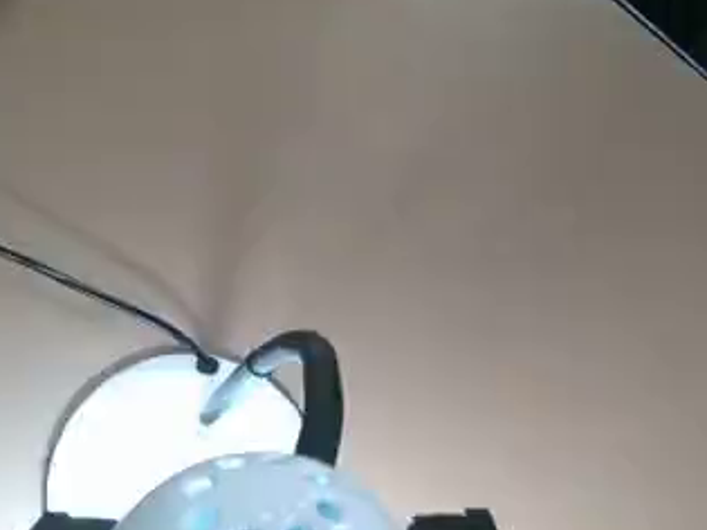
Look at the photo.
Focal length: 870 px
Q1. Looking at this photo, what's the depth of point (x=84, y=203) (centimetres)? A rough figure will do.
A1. 48

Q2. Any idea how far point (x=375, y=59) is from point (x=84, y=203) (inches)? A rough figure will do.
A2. 8

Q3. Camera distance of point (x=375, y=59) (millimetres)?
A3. 566

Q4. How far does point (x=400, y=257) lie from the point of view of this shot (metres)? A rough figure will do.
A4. 0.53

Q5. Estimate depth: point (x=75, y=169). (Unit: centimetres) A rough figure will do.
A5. 48

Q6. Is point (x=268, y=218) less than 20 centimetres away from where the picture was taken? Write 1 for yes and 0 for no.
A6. 0

